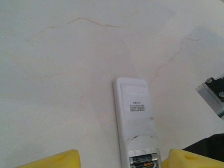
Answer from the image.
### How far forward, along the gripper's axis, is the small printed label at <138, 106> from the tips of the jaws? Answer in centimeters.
13.9 cm

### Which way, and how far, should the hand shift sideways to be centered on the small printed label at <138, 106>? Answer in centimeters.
right: 2.1 cm

